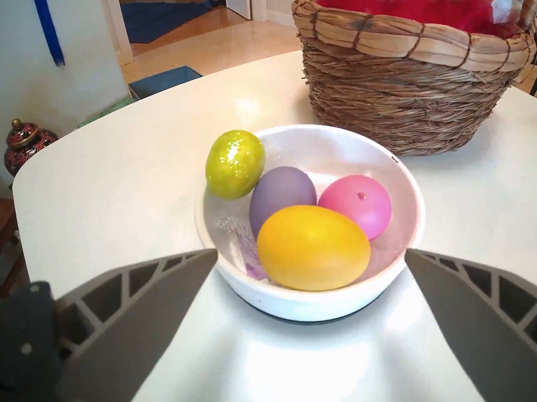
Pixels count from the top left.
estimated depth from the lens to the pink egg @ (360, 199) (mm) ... 156
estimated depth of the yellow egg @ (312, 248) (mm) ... 127
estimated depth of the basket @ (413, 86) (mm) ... 227
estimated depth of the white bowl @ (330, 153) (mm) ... 231
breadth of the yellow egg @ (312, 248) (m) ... 0.054
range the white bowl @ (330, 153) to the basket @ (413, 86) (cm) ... 8.5
